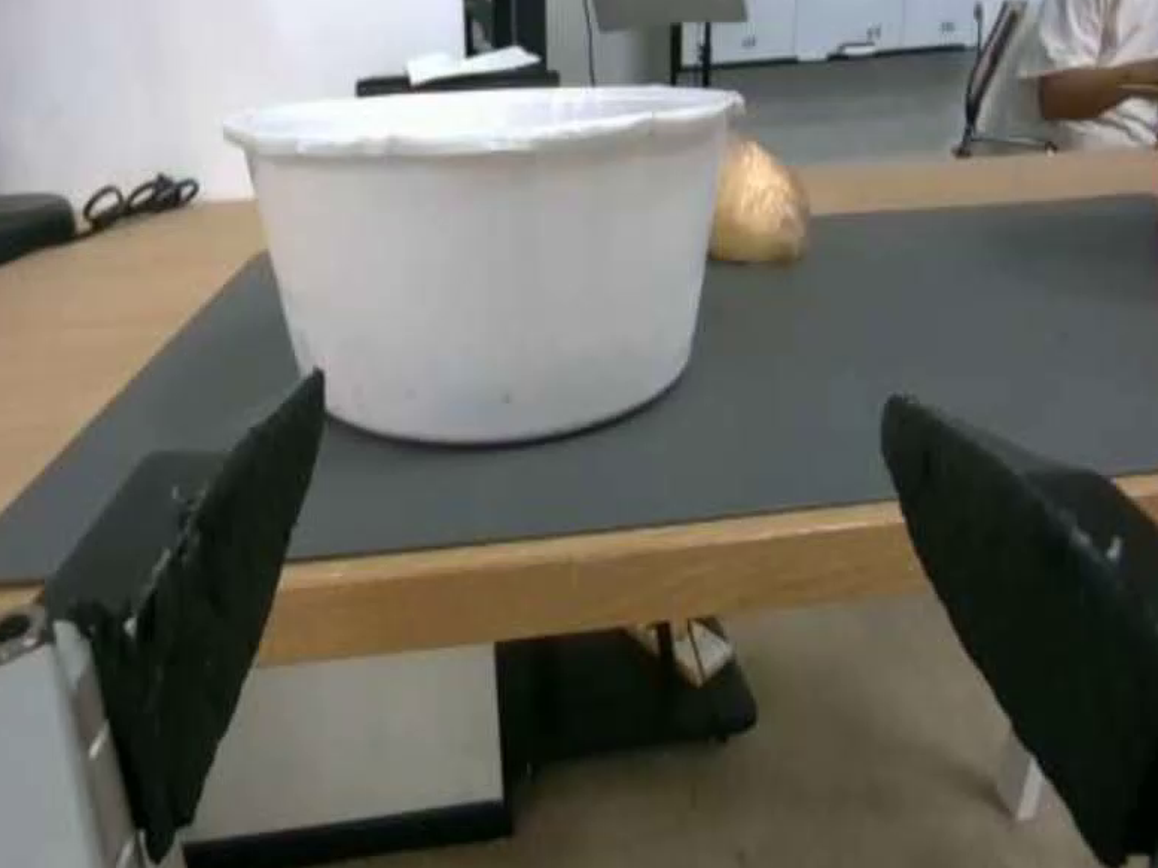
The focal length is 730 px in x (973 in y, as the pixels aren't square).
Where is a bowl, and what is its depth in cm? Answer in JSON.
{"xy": [485, 259], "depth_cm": 25.5}
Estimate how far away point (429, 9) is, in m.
0.804
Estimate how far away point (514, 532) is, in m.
0.250
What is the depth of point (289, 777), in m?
1.048
